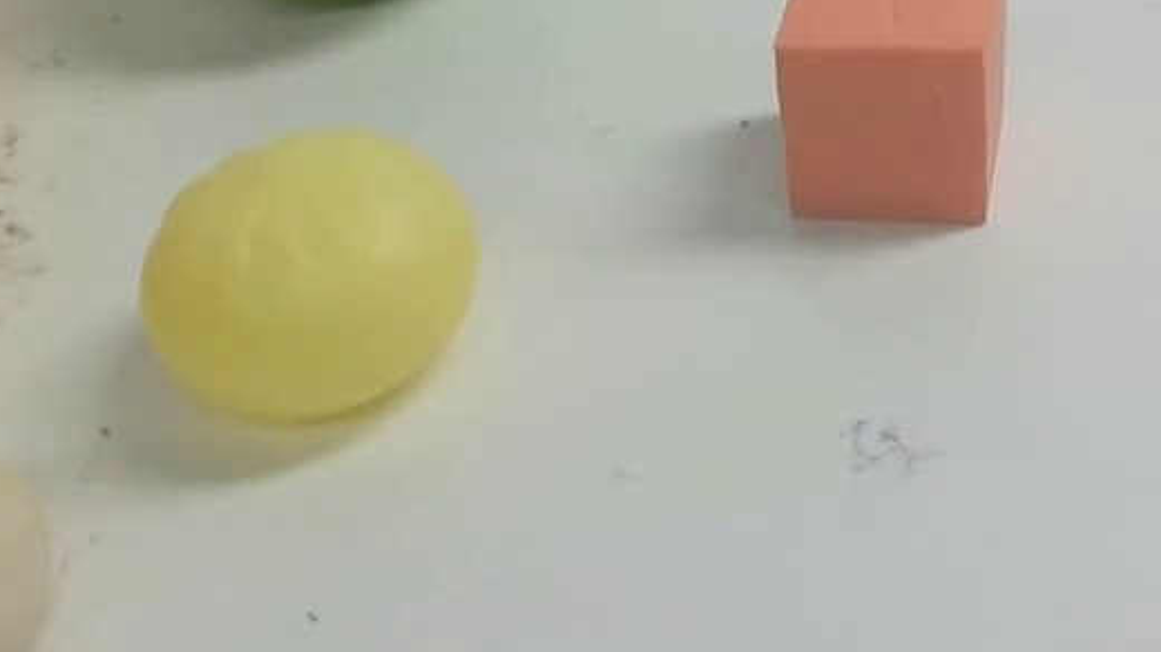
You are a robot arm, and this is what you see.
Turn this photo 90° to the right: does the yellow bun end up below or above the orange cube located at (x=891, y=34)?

above

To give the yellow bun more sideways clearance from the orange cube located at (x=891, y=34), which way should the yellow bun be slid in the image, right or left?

left

